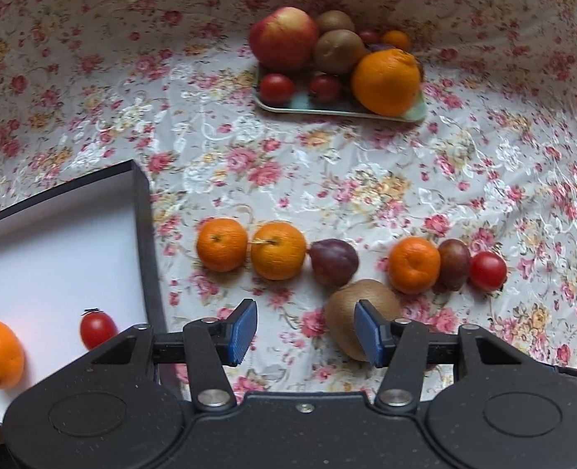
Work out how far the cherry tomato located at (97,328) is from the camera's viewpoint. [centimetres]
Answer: about 19.3 centimeters
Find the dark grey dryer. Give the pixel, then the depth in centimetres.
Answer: I'd need a view that shows the dark grey dryer, and this one doesn't.
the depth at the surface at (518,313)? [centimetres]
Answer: about 22.0 centimeters
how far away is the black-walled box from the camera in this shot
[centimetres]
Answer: about 21.7 centimeters
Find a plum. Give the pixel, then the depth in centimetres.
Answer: (334,261), 21.0 centimeters
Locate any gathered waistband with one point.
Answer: This photo doesn't show any gathered waistband.
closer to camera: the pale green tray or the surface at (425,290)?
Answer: the surface at (425,290)
